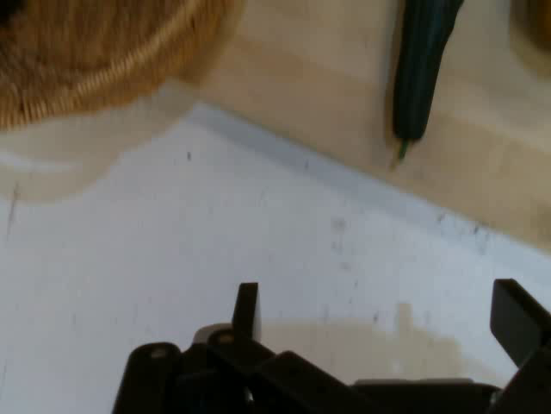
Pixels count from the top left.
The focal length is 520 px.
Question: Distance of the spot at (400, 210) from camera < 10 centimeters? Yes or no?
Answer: no

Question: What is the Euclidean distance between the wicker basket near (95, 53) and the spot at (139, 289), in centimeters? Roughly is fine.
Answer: 17 centimeters

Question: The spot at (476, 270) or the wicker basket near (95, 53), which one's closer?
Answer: the spot at (476, 270)

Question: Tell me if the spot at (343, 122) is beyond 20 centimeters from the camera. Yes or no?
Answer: yes

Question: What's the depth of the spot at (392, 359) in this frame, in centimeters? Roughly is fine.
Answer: 30 centimeters

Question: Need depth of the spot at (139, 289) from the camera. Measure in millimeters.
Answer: 335 millimeters

